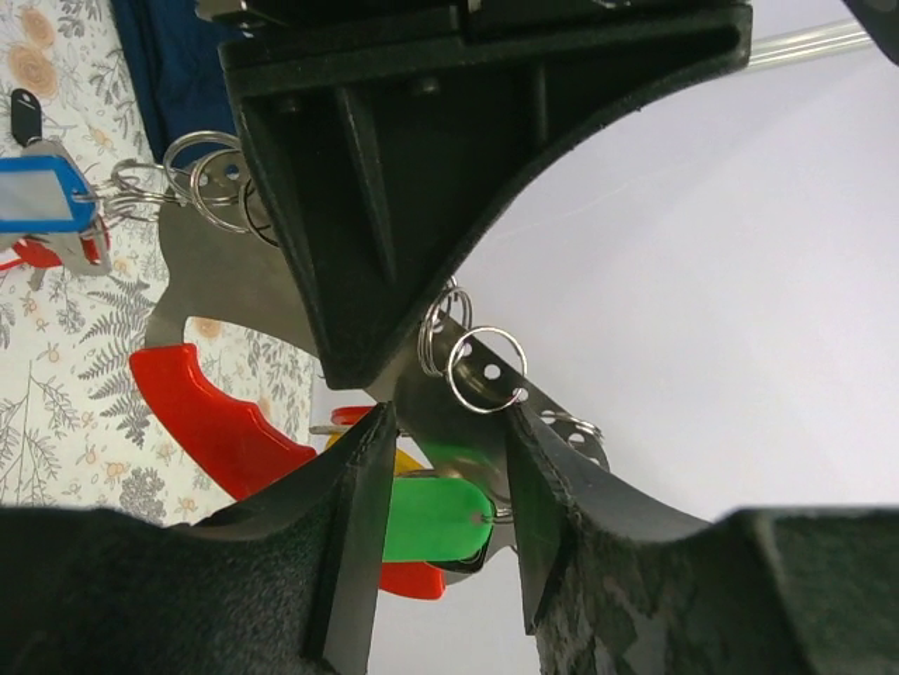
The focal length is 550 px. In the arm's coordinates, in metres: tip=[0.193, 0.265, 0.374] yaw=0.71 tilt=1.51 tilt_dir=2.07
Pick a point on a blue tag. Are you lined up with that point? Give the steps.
Blue tag: pixel (45, 193)
Spot straight below the gripper: (451, 412)
Gap right in the image: about -0.070 m
Gap up in the image: about 0.035 m
Image right, in the arm's axes = (cos(yaw), sin(yaw)) = (cos(0.71), sin(0.71)) = (0.758, 0.652)
Image up, in the arm's axes = (-sin(yaw), cos(yaw)) = (-0.652, 0.758)
Move = gap right * image right + gap up * image up = -0.070 * (0.758, 0.652) + 0.035 * (-0.652, 0.758) = (-0.076, -0.019) m
Goal = tip + move = (0.193, 0.265) + (-0.076, -0.019) = (0.117, 0.246) m
Distance to move = sqrt((-0.076)^2 + (-0.019)^2) = 0.078 m
Lined up (within 0.02 m)? 0.078 >= 0.02, so no
